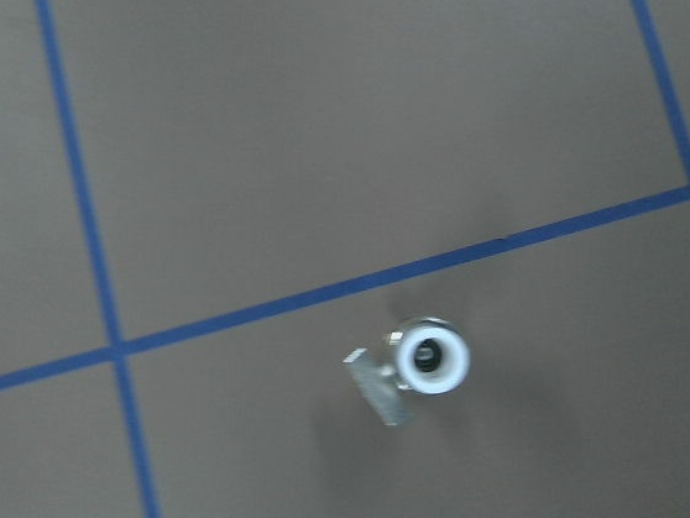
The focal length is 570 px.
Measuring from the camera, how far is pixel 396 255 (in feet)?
1.280

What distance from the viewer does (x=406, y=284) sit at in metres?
0.389

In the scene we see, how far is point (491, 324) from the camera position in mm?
388

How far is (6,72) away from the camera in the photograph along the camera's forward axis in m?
0.398

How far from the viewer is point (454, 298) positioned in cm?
38.9

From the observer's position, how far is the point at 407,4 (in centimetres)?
40.2

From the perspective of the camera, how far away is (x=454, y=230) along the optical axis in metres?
0.392

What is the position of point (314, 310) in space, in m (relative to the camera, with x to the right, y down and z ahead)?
(-0.021, 0.035, 0.388)

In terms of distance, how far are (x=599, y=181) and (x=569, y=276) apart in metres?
0.068

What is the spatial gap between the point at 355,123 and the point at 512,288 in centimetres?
15.5

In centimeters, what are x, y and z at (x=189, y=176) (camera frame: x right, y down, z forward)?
(-10.7, -5.7, 39.3)

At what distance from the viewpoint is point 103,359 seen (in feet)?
1.263

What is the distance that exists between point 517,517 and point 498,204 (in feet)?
0.680

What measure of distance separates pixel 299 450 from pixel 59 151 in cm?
26.4

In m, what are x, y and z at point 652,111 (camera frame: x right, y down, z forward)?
(0.209, -0.100, 0.398)

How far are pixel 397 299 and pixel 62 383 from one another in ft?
0.771

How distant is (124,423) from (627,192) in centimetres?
37.4

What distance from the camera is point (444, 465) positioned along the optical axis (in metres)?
0.382
